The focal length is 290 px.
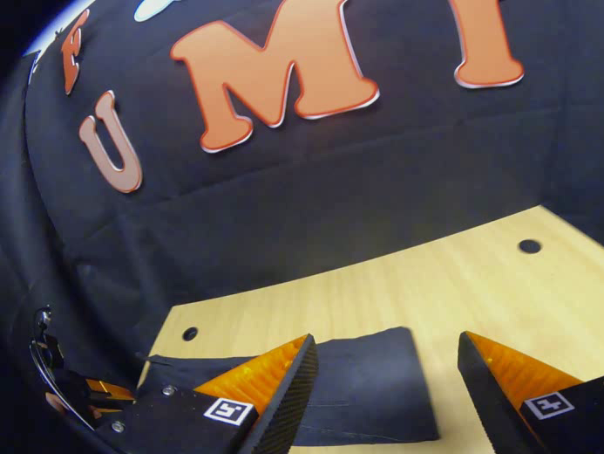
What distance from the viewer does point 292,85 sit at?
0.453 meters

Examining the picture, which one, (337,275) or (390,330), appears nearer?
(390,330)

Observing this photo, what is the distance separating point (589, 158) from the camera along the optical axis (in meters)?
0.425

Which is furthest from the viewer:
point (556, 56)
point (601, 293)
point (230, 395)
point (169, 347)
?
point (169, 347)

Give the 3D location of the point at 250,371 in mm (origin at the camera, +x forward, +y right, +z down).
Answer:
(118, -30, 77)

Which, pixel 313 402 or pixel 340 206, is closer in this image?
pixel 313 402

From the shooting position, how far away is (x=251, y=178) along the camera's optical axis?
0.574 meters

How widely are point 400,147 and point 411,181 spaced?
0.294 feet

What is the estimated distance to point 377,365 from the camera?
0.382 meters

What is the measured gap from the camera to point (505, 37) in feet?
1.082

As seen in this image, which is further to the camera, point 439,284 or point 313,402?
point 439,284

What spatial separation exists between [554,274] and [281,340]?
571 mm

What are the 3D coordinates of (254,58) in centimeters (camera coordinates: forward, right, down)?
(42.8, -11.4, -34.6)

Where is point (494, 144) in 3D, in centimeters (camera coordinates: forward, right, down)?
(47.8, 40.9, -21.1)

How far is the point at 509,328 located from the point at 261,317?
0.518 m

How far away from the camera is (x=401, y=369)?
1.163 feet

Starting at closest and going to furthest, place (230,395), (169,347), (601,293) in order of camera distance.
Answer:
(230,395) < (601,293) < (169,347)

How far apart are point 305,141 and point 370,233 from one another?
279 millimetres

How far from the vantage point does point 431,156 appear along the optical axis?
50.8 centimetres

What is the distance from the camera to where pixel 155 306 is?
916 mm

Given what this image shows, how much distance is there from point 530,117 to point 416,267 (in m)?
0.487

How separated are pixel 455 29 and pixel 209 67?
0.482 m

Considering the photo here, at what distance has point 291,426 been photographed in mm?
96
